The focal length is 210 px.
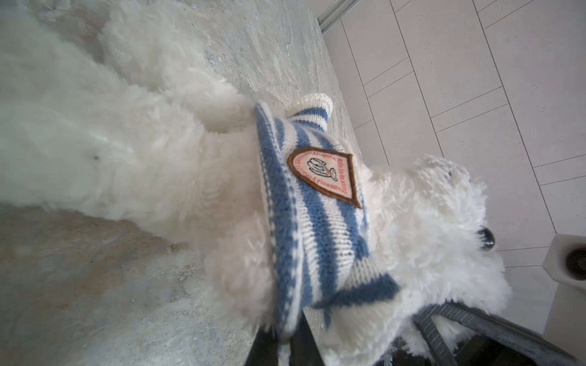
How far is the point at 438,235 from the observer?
127mm

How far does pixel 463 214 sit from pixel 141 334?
22.5cm

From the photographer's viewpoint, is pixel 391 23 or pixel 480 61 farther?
pixel 391 23

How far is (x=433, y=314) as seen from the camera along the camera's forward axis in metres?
0.14

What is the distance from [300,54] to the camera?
440 millimetres

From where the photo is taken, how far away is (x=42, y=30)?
13.8cm

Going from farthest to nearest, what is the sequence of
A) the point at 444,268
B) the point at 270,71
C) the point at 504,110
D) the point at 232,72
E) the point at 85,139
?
the point at 504,110
the point at 270,71
the point at 232,72
the point at 444,268
the point at 85,139

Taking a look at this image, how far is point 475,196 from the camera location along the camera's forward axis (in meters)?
0.14

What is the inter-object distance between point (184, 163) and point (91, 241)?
0.289 feet

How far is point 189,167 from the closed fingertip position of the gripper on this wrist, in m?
0.08

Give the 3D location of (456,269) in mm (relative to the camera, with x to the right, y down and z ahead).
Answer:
(109, 44, 128)

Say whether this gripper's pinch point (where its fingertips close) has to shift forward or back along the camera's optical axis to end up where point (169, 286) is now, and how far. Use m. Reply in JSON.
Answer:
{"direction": "forward", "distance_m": 0.061}

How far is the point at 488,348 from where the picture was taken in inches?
5.39

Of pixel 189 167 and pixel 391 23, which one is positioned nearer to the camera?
pixel 189 167

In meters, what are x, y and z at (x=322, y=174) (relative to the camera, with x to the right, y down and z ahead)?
(0.019, -0.009, 0.101)

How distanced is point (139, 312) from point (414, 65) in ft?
2.29

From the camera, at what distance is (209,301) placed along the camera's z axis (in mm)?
174

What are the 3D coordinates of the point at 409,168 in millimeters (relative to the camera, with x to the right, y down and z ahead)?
(89, -17, 143)

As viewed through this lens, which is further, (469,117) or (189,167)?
(469,117)

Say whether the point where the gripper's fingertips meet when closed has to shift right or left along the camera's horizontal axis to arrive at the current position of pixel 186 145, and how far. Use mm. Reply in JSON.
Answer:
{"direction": "left", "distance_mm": 49}

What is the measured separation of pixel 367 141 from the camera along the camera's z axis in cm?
62.1

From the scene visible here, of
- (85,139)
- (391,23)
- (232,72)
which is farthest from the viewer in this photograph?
(391,23)

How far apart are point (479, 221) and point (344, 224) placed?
0.373 feet

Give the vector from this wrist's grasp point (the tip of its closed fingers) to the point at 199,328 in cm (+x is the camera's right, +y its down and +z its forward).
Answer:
(-6.6, 4.8, 6.9)

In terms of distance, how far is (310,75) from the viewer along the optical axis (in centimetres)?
45.2

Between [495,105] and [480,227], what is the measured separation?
1.650 ft

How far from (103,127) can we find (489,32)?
699 mm
